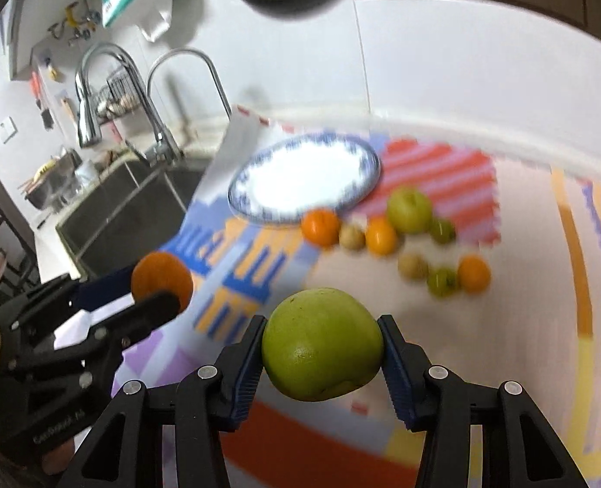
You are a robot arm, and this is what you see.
Is the surface at (146,259) out past 10 in from the camera? -> No
Which is farther from the spot the photo was taken from, the surface at (303,319) or the surface at (319,187)? -> The surface at (319,187)
Is the surface at (475,47) nearer the camera than the surface at (189,188), or is it the reverse? -> The surface at (475,47)
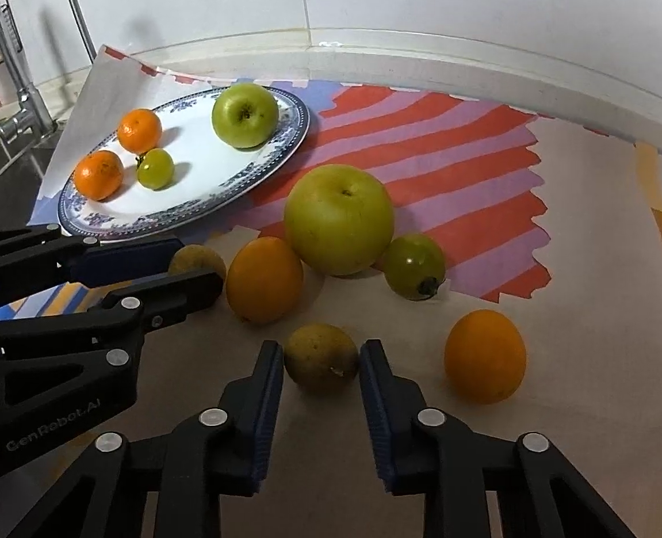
Is the surface at (332,160) out past 17 in from the camera? -> No
Which is farther from the spot the photo was taken from, the surface at (302,7) or the surface at (159,292)? -> The surface at (302,7)
Is the surface at (199,319) nearer the camera than the surface at (485,423), or is it the reverse? -> The surface at (485,423)
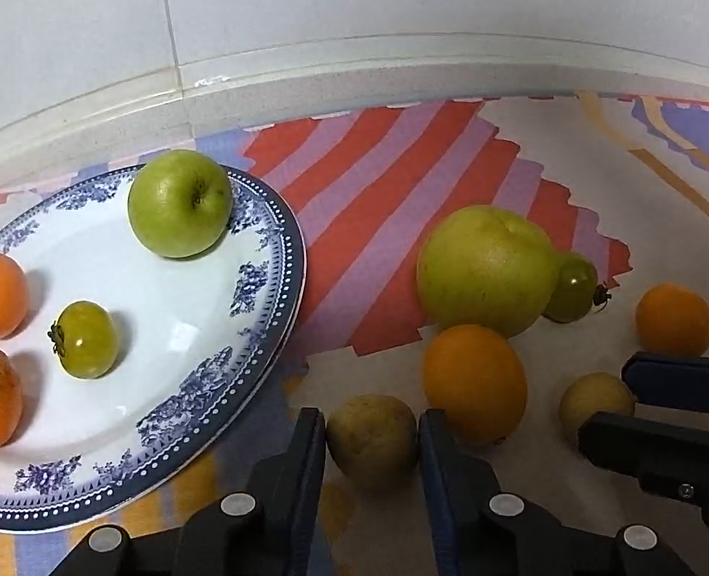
Is the surface at (496,241) out past 2.8 in from the camera? -> Yes
Which is farther from the spot the photo was taken from, the surface at (425,231) or the surface at (202,47)? -> The surface at (202,47)
Is the surface at (338,157) nearer the camera than the surface at (623,269), or is it the reverse? -> The surface at (623,269)
